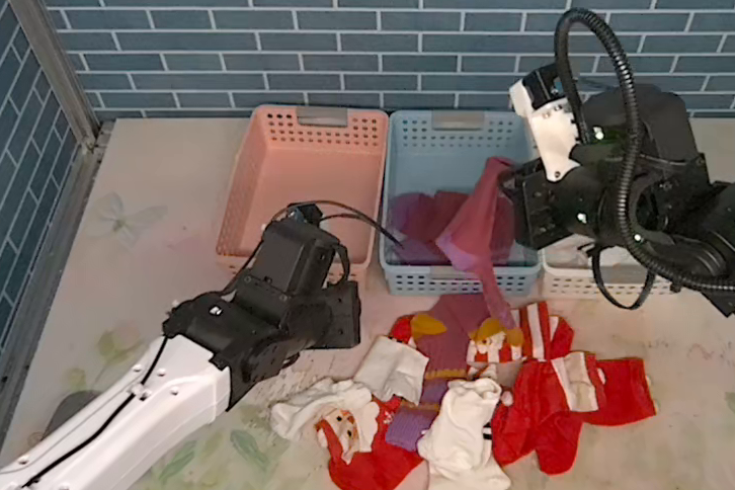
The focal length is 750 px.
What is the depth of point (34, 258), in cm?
111.8
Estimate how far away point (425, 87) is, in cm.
121.6
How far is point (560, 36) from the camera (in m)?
0.542
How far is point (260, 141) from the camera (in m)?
1.179
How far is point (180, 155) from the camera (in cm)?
120.0
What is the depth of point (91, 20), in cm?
110.8
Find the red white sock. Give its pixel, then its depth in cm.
(548, 406), 89.4 cm
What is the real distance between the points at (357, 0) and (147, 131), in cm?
44.2
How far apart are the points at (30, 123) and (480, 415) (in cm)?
78.6
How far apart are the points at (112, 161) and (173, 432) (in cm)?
78.4
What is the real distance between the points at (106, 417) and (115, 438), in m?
0.015
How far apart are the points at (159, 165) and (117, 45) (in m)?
0.195
